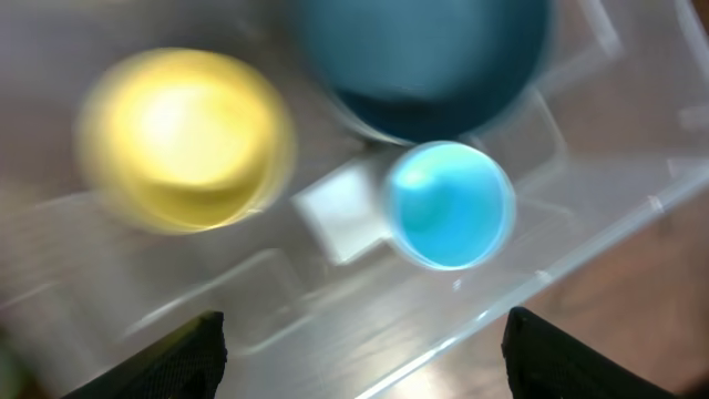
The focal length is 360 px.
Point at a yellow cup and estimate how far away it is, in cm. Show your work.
Position in the image: (185, 143)
Endpoints: (78, 141), (294, 141)
Size in pixels = 294 - 78 = 216 px
Real size: about 17.6 cm
Distance = focal length * real size / size in pixels = 360 * 17.6 / 216 = 29.3 cm
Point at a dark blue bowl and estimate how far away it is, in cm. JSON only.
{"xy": [427, 64], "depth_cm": 28.4}
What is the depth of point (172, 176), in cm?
27.5
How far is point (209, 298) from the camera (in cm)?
30.7
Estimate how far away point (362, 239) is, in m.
0.317
